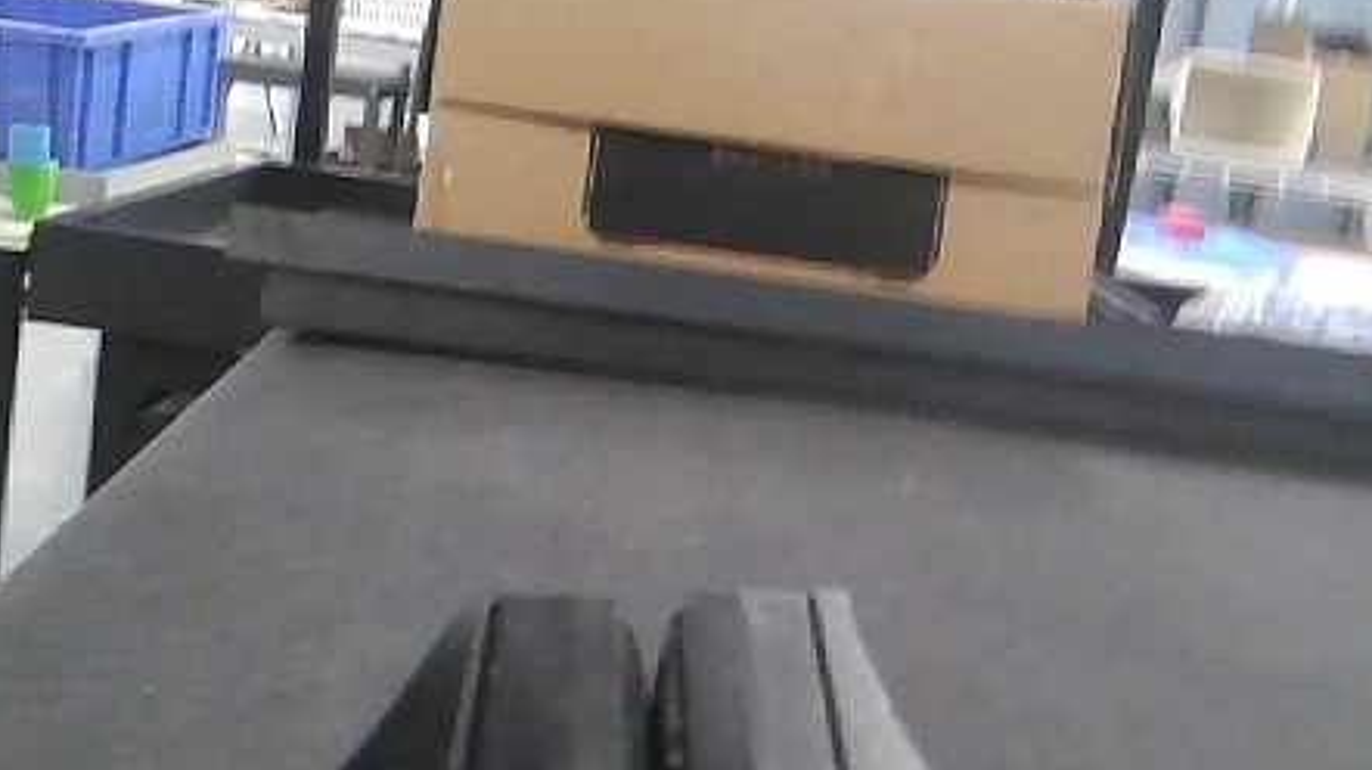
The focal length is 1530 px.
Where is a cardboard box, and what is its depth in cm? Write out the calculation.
Location: (715, 107)
Endpoints: (435, 69), (1105, 159)
Apparent size = sqrt((1105 - 435)^2 + (159 - 69)^2) = 676 px
Physical size ≈ 44.2 cm
Distance = focal length * physical size / apparent size = 1530 * 44.2 / 676 = 100.0 cm
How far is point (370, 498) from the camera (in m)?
0.709
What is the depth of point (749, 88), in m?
0.984
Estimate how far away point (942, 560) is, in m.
0.722
